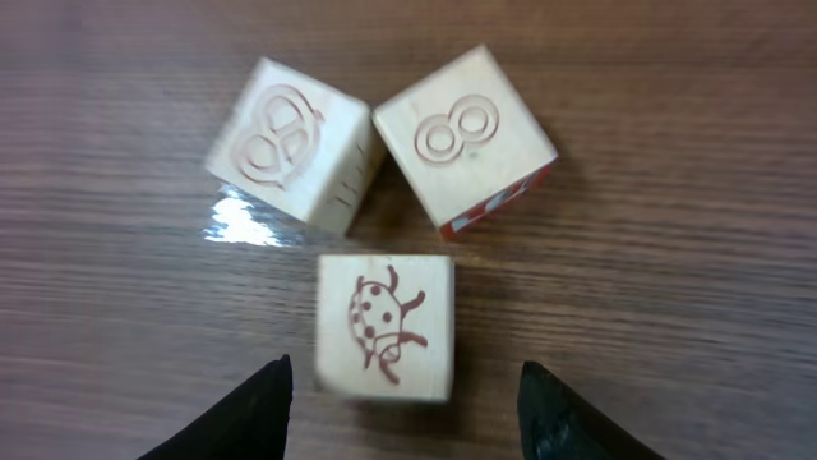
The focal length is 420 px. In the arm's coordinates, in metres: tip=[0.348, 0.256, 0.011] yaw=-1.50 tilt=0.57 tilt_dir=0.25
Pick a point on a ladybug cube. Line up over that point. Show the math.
Ladybug cube: pixel (384, 358)
Spot straight below the gripper: (403, 381)
Error right in the picture ≈ -0.002 m
Error up in the picture ≈ 0.007 m
Picture right, in the arm's axes = (cos(yaw), sin(yaw)) = (cos(-1.50), sin(-1.50)) = (0.071, -0.997)
Picture up, in the arm's axes = (-sin(yaw), cos(yaw)) = (0.997, 0.071)
Move = error right · picture right + error up · picture up = -0.002 · (0.071, -0.997) + 0.007 · (0.997, 0.071) = (0.007, 0.002) m
Goal = tip + move = (0.348, 0.256) + (0.007, 0.002) = (0.355, 0.258) m
Length of the move = √(0.007² + 0.002²) = 0.007 m
Lined up before the move (within 0.02 m)? 0.007 < 0.02, so yes
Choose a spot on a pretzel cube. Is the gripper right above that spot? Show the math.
Pretzel cube: pixel (299, 148)
Spot straight below the gripper: (403, 381)
Error right in the picture ≈ -0.022 m
Error up in the picture ≈ 0.053 m
Picture right, in the arm's axes = (cos(yaw), sin(yaw)) = (cos(-1.50), sin(-1.50)) = (0.071, -0.997)
Picture up, in the arm's axes = (-sin(yaw), cos(yaw)) = (0.997, 0.071)
Move = error right · picture right + error up · picture up = -0.022 · (0.071, -0.997) + 0.053 · (0.997, 0.071) = (0.051, 0.026) m
Goal = tip + move = (0.348, 0.256) + (0.051, 0.026) = (0.399, 0.282) m
Length of the move = √(0.051² + 0.026²) = 0.057 m
Lined up (within 0.02 m)? 0.057 ≥ 0.02, so no
